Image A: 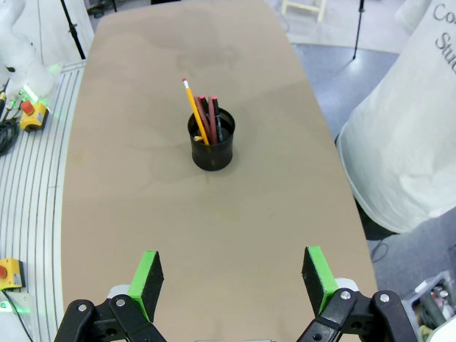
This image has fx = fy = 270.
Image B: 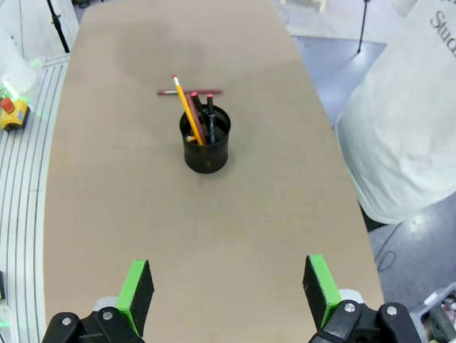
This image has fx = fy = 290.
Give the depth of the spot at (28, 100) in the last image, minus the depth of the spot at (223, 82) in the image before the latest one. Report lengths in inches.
4.5 inches.

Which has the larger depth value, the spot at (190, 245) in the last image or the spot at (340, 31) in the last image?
The spot at (340, 31) in the last image.

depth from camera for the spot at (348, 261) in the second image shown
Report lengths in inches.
18.2 inches.

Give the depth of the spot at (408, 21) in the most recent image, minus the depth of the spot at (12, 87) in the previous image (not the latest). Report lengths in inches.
-10.2 inches.

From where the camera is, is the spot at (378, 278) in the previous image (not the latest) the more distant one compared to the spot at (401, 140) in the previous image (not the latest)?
Yes.

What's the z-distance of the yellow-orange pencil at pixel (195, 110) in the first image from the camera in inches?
17.6 inches.

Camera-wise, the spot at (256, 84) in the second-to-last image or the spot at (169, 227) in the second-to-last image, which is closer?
The spot at (169, 227) in the second-to-last image.

